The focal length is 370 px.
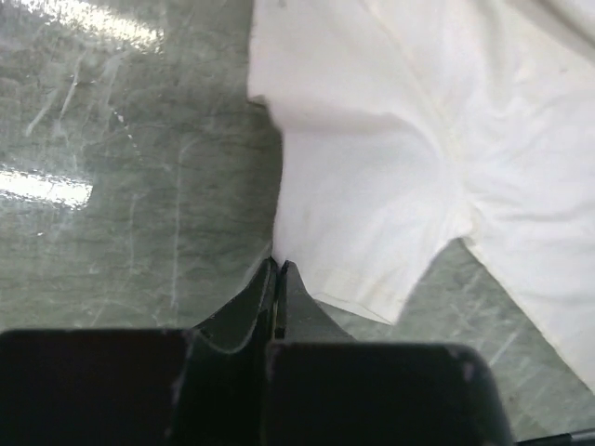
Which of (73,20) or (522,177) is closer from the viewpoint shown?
(73,20)

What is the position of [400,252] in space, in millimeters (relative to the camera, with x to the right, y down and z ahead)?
(75, 19, 262)

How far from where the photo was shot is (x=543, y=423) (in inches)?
18.05

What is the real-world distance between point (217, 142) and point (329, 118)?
65 millimetres

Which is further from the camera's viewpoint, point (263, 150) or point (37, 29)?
point (263, 150)

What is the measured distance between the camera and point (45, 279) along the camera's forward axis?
182 millimetres

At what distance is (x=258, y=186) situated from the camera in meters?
0.208

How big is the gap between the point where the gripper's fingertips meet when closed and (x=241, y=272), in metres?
0.079

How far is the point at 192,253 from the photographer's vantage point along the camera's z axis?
20.7 cm

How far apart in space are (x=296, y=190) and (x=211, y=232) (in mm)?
55

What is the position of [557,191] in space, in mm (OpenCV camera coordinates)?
(222, -29, 307)

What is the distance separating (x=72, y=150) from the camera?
16.8cm

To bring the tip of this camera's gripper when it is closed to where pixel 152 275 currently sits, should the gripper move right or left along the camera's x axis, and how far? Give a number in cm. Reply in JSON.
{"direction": "left", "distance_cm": 7.4}

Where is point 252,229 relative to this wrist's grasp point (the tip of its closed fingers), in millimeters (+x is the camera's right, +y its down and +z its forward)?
(-20, -16, 66)

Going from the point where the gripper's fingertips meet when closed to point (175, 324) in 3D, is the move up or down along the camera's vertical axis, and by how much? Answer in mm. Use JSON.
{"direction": "down", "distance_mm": 42}

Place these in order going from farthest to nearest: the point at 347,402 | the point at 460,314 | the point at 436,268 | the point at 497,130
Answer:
the point at 460,314 → the point at 436,268 → the point at 497,130 → the point at 347,402

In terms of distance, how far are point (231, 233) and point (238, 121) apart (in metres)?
0.063

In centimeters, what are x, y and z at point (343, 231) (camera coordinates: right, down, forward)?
(3.1, 0.4, 23.8)

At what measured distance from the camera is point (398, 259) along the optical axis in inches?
10.39

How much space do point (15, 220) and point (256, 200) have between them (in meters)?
0.117

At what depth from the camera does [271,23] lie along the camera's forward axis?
0.180m

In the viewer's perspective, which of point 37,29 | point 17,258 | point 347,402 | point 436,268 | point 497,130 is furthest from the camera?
point 436,268

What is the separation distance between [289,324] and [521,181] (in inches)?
10.92

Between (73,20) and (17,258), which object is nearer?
(73,20)

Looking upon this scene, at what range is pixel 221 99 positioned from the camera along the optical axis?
18.4 cm

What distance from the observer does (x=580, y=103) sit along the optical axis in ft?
0.921

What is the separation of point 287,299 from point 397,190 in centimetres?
16.3
